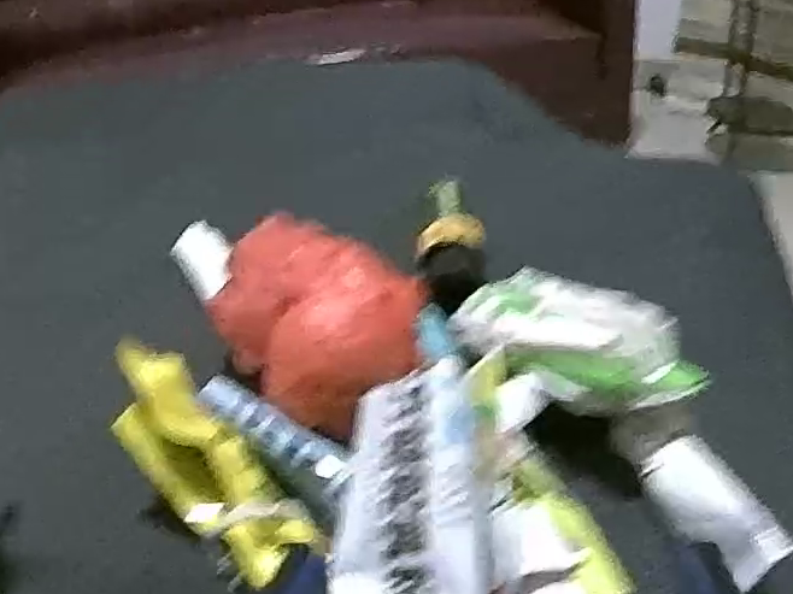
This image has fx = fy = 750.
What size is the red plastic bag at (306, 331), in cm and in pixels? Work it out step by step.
Physical span ≈ 5.1 cm
Edges: (262, 393), (368, 246)
Apparent span = √((368 − 262)² + (393 − 246)²) = 181 px
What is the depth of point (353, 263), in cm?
20.4
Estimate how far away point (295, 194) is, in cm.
33.2
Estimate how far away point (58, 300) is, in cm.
25.8
